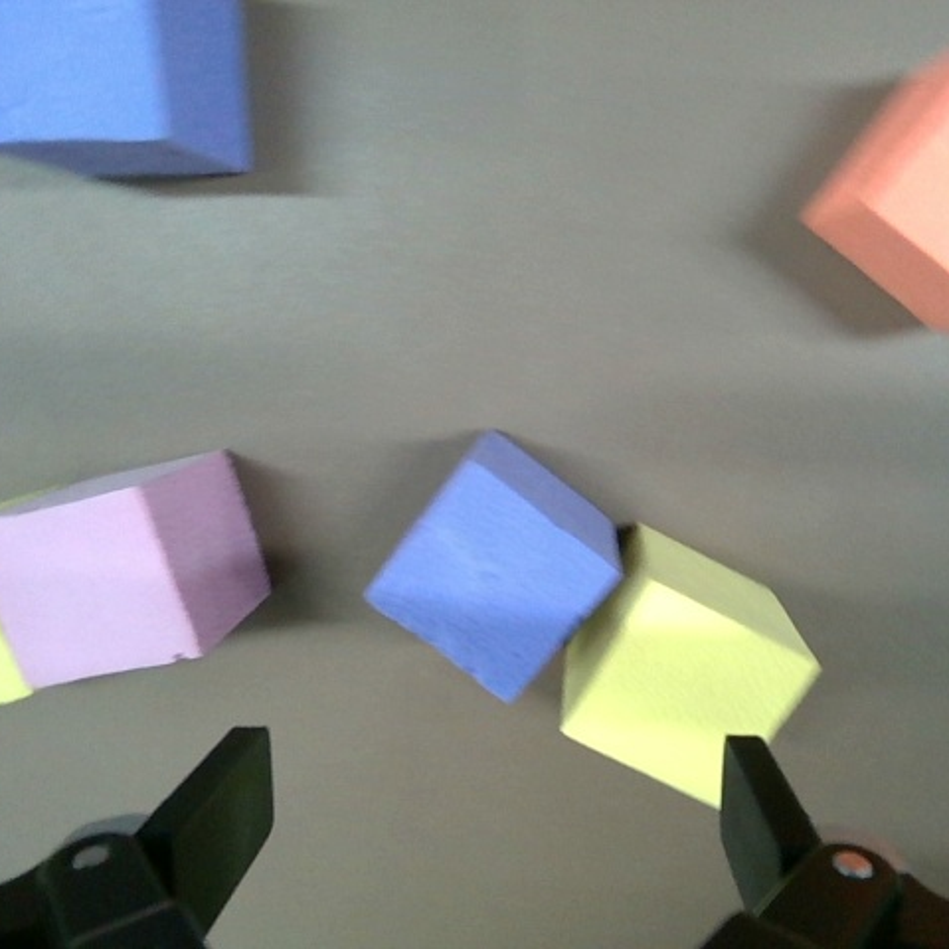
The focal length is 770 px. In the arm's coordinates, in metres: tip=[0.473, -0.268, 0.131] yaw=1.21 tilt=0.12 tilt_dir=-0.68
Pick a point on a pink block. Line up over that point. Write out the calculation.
Pink block: at (115, 570)
Where the gripper would land: (523, 627)
Error right in the picture: about -0.130 m
Error up in the picture: about 0.021 m
Picture right, in the arm's axes = (cos(yaw), sin(yaw)) = (cos(1.21), sin(1.21)) = (0.353, 0.936)
Picture up, in the arm's axes = (-sin(yaw), cos(yaw)) = (-0.936, 0.353)
Move = error right * picture right + error up * picture up = -0.130 * (0.353, 0.936) + 0.021 * (-0.936, 0.353) = (-0.066, -0.114) m
Target = tip + move = (0.473, -0.268) + (-0.066, -0.114) = (0.407, -0.382) m
Distance to move = sqrt((-0.066)^2 + (-0.114)^2) = 0.132 m
Lined up already (within 0.02 m)? 0.132 >= 0.02, so no
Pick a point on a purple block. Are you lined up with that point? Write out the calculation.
Purple block: at (495, 564)
Where the gripper would land: (523, 627)
Error right in the picture: about -0.008 m
Error up in the picture: about 0.022 m
Picture right, in the arm's axes = (cos(yaw), sin(yaw)) = (cos(1.21), sin(1.21)) = (0.353, 0.936)
Picture up, in the arm's axes = (-sin(yaw), cos(yaw)) = (-0.936, 0.353)
Move = error right * picture right + error up * picture up = -0.008 * (0.353, 0.936) + 0.022 * (-0.936, 0.353) = (-0.023, 0.000) m
Target = tip + move = (0.473, -0.268) + (-0.023, 0.000) = (0.450, -0.268) m
Distance to move = sqrt((-0.023)^2 + 0.000^2) = 0.023 m
Lined up (within 0.02 m)? 0.023 >= 0.02, so no
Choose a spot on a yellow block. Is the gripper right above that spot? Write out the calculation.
Yellow block: at (689, 663)
Where the gripper would land: (523, 627)
Error right in the picture: about 0.052 m
Error up in the picture: about -0.010 m
Picture right, in the arm's axes = (cos(yaw), sin(yaw)) = (cos(1.21), sin(1.21)) = (0.353, 0.936)
Picture up, in the arm's axes = (-sin(yaw), cos(yaw)) = (-0.936, 0.353)
Move = error right * picture right + error up * picture up = 0.052 * (0.353, 0.936) + (-0.010) * (-0.936, 0.353) = (0.028, 0.045) m
Target = tip + move = (0.473, -0.268) + (0.028, 0.045) = (0.501, -0.223) m
Distance to move = sqrt(0.028^2 + 0.045^2) = 0.053 m
Lined up (within 0.02 m)? 0.053 >= 0.02, so no
